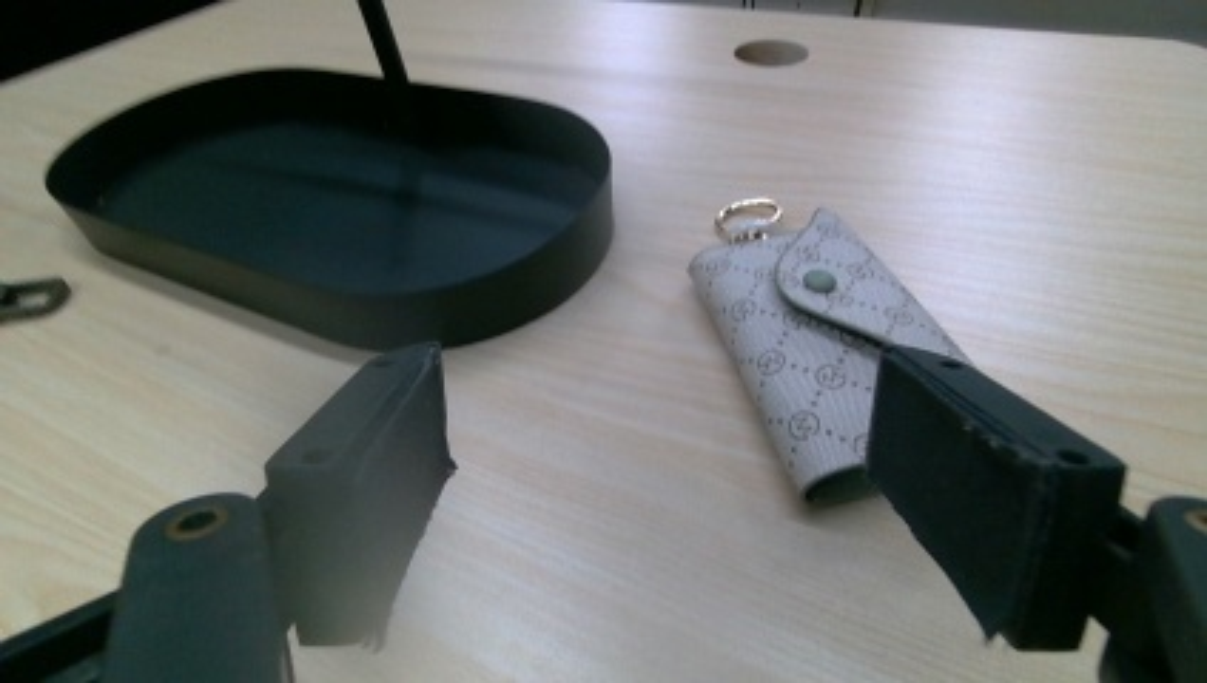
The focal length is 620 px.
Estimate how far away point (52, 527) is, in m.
0.19
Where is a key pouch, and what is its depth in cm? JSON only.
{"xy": [809, 305], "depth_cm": 19.4}
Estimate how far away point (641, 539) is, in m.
0.17
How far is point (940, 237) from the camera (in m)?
0.26
